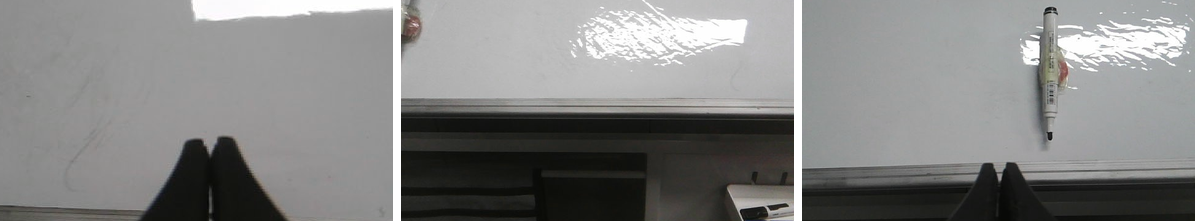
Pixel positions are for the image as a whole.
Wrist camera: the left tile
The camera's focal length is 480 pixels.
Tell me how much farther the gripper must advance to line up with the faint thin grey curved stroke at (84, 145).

16.0 centimeters.

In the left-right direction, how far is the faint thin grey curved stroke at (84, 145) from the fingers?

7.7 centimeters left.

